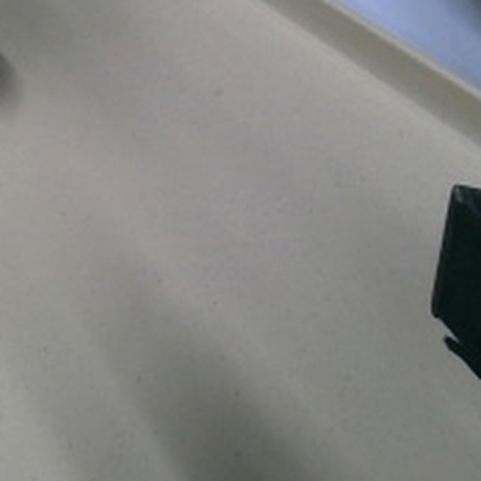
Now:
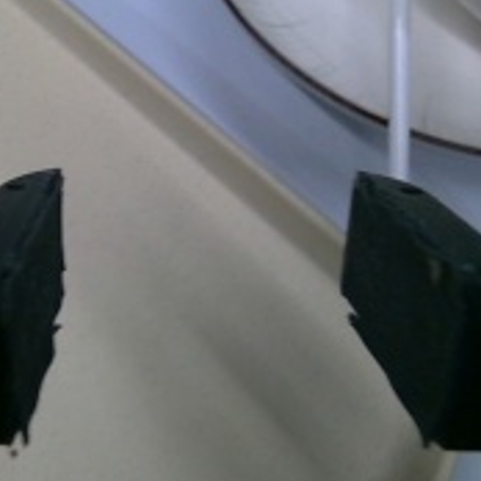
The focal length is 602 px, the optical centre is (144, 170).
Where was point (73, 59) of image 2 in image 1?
[321, 47]
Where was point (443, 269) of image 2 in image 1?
on the gripper
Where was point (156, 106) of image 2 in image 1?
[418, 83]
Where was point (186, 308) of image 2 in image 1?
hidden
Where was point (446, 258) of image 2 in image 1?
on the gripper
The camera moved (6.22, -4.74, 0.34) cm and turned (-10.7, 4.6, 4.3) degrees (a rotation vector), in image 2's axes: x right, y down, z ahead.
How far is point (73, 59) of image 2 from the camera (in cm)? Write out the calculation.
In image 1: (321, 47)
Lens distortion: small
Without the rotation = (321, 47) rotated by (10.7, -4.6, -4.3) degrees = (264, -84)
Parallax in x = 264 - 73 = 191 px
Pixels from centre = 264 - 144 = 120 px
Depth = (focal length * move right - pixels from centre * move ahead) / parallax = (602 * 6.22 - 120 * 0.34) / 191 = (3744.44 - 40.8) / 191 = 3703.64 / 191 = 19.4 cm
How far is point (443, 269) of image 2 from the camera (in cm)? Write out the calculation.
In image 1: it moves with the camera, so can't triangulate
Depth ≈ 7.3 cm
